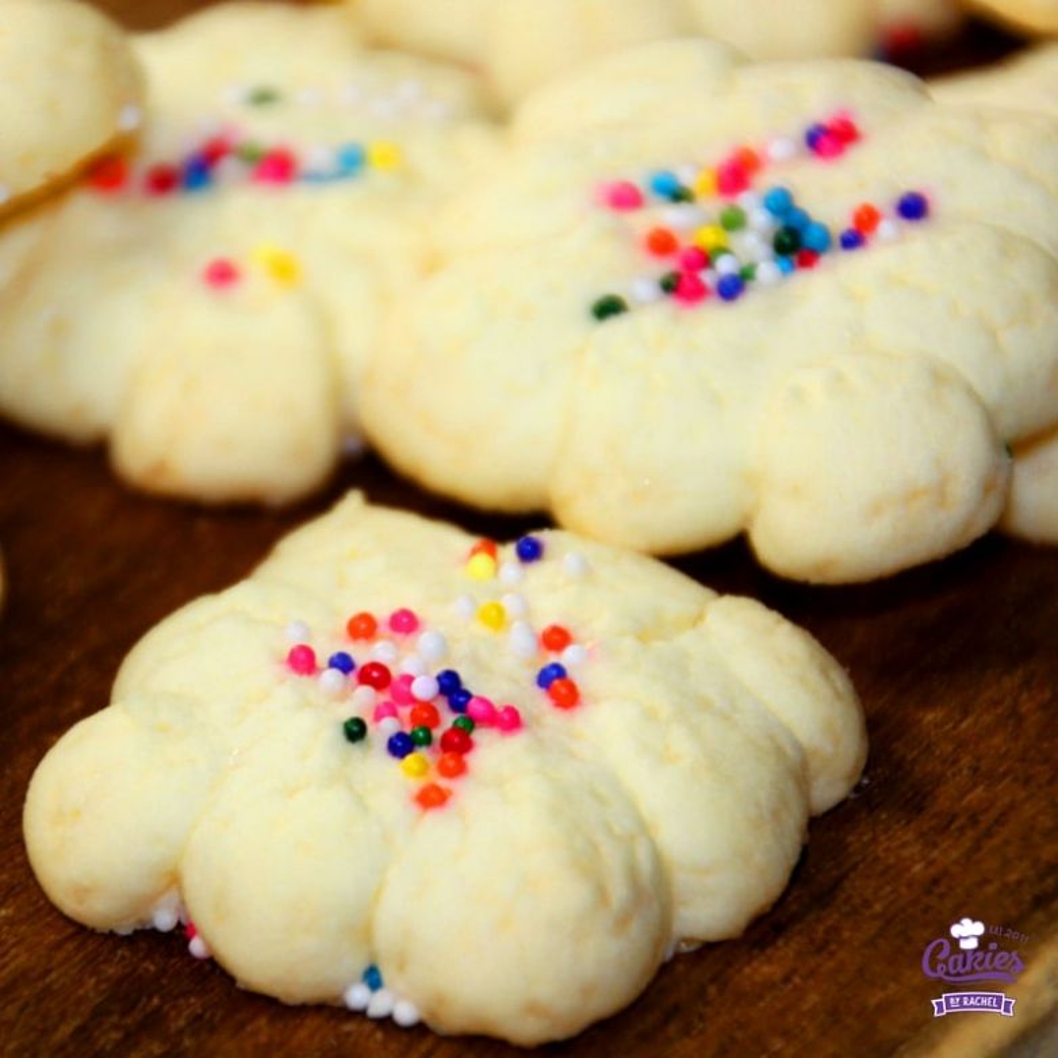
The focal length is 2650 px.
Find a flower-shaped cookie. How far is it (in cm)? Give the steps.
Location: (451, 773)
Opposite edges: (31, 800), (863, 746)
Span in the image = sqrt((863 - 31)^2 + (800 - 746)^2) = 834 px
True span: about 4.6 cm
Distance from the camera = focal length * true span / span in the image = 2650 * 4.6 / 834 = 14.6 cm
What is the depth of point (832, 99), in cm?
17.2
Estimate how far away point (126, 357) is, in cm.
17.9
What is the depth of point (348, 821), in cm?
14.3
